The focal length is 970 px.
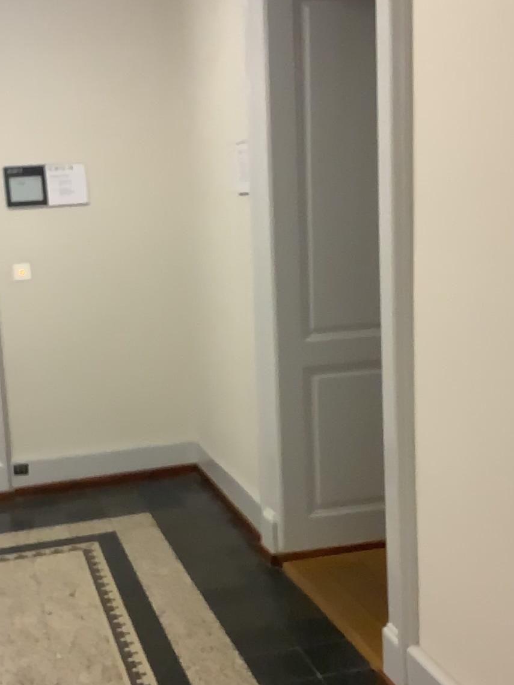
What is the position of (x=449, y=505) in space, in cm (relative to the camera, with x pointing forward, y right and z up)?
(259, 51, -43)

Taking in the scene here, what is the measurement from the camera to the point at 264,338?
12.6 feet

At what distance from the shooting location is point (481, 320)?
235cm

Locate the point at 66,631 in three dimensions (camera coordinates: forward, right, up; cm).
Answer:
(343, -68, -104)

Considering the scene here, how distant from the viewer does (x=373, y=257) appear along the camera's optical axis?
153 inches

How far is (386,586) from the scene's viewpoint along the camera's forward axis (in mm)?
2956

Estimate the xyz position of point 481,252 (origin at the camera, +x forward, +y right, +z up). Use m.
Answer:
(2.33, 0.53, 0.21)

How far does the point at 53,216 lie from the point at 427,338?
9.21 ft

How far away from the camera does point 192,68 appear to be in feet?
15.4

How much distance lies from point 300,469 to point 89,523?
4.03 ft

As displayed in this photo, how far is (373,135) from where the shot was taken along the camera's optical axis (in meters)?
3.78

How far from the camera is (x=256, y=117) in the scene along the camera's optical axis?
3714mm

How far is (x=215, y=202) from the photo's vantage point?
14.8 feet

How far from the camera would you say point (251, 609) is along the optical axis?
3.58 meters
